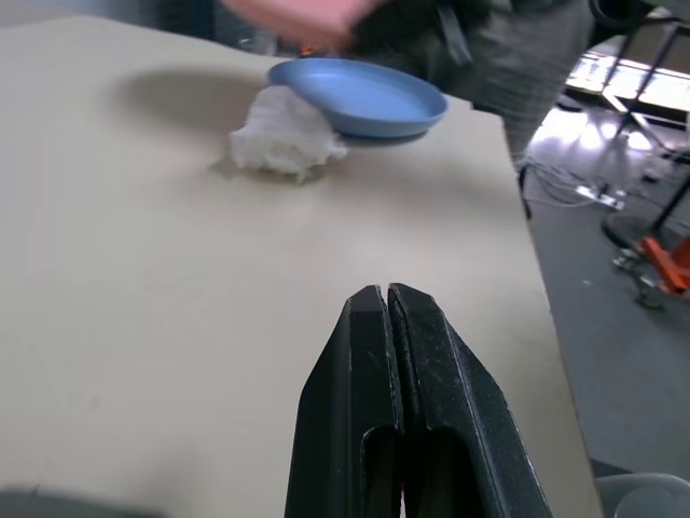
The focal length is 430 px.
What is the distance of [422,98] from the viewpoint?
49.6 centimetres

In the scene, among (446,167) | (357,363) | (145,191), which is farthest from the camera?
(446,167)

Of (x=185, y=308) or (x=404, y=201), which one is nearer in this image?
(x=185, y=308)

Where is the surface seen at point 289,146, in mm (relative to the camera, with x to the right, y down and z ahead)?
(-40, -80, 299)

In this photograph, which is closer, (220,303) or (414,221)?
(220,303)

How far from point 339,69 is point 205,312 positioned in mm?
409

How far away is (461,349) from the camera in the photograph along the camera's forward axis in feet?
0.241

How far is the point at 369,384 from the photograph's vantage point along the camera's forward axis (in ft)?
0.208

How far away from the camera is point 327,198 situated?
0.309 meters

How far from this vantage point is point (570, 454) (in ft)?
0.593

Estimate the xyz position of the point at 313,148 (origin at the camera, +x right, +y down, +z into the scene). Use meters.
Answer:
(-0.023, -0.080, 0.302)

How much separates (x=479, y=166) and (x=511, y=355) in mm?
230

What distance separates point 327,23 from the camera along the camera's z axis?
0.303 metres

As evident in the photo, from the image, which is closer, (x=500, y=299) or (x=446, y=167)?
(x=500, y=299)

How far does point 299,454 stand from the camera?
0.059 metres

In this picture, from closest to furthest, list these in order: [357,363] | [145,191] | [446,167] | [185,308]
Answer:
[357,363] < [185,308] < [145,191] < [446,167]

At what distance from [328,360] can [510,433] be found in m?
0.030

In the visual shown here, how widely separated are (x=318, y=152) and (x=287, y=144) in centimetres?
2.3

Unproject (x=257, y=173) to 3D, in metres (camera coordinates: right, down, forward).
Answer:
(-0.067, -0.066, 0.320)

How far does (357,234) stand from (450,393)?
22.0cm

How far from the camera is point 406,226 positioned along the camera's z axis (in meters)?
0.297

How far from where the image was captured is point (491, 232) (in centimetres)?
30.9

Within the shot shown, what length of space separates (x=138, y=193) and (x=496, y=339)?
9.28 inches
